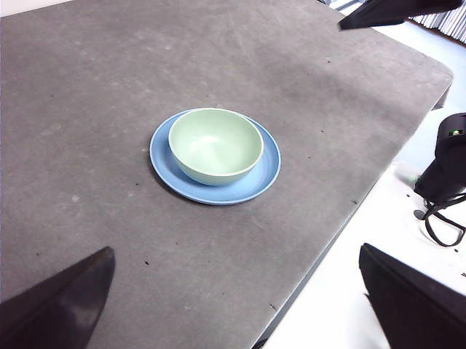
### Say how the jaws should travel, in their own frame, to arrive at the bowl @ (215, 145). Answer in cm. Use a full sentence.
The TCP reaches the bowl @ (215, 145) after a tool-frame translation of 3.8 cm to the left, 7.0 cm down and 40.9 cm forward.

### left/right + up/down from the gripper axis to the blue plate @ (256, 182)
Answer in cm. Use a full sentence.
The alignment correction needed for the blue plate @ (256, 182) in gripper coordinates is 2.6 cm to the right and 11.3 cm down.

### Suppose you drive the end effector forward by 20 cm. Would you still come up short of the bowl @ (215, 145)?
Yep.

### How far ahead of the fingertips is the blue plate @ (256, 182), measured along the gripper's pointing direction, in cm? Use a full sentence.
Projected onto the approach axis, the distance from the fingertips to the blue plate @ (256, 182) comes to 35.7 cm.

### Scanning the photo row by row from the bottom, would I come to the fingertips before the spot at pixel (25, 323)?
Nope.

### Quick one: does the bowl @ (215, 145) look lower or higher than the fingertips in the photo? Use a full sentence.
In the photo, the bowl @ (215, 145) appears higher than the fingertips.

